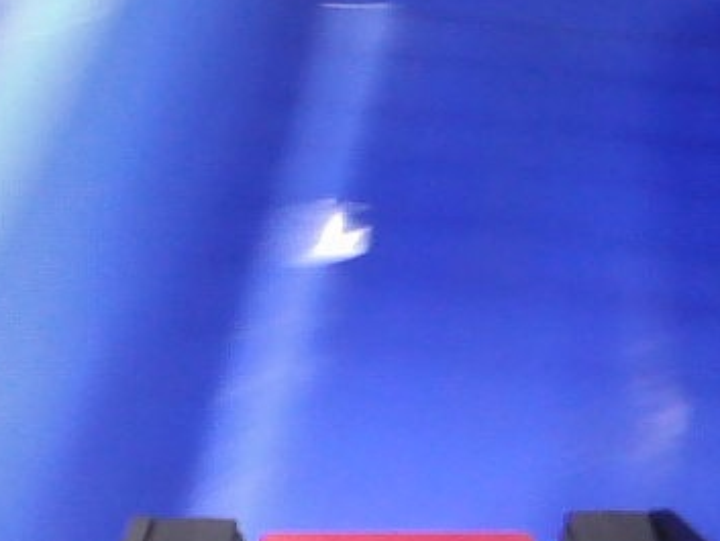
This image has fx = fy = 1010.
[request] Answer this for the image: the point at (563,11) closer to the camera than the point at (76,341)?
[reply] no
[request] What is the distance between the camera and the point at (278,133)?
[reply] roughly 42.2 cm
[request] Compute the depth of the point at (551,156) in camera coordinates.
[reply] roughly 42.0 cm
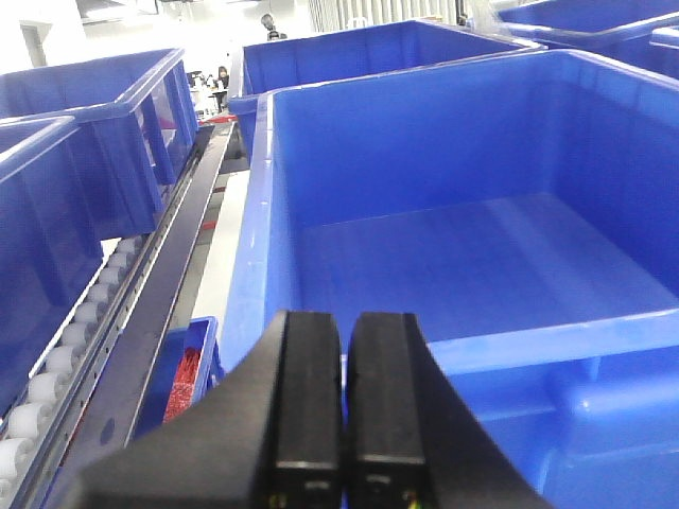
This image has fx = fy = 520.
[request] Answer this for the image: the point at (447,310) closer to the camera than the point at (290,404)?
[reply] no
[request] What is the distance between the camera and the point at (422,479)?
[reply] roughly 7.3 cm
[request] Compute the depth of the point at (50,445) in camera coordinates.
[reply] roughly 39.7 cm
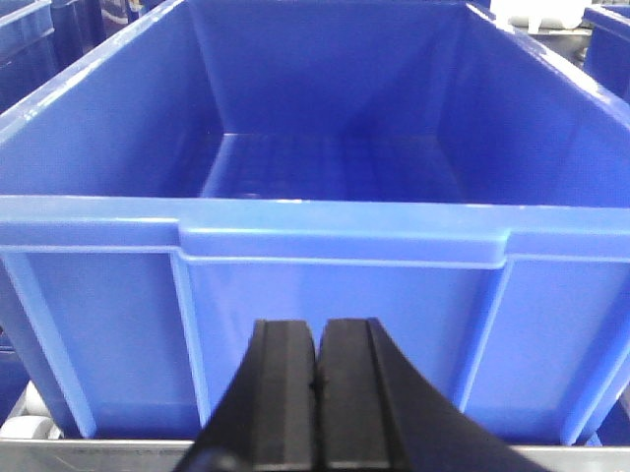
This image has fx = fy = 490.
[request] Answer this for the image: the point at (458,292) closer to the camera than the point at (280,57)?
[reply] yes
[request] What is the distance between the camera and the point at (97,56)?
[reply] roughly 35.1 cm
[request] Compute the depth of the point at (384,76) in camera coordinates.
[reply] roughly 59.9 cm
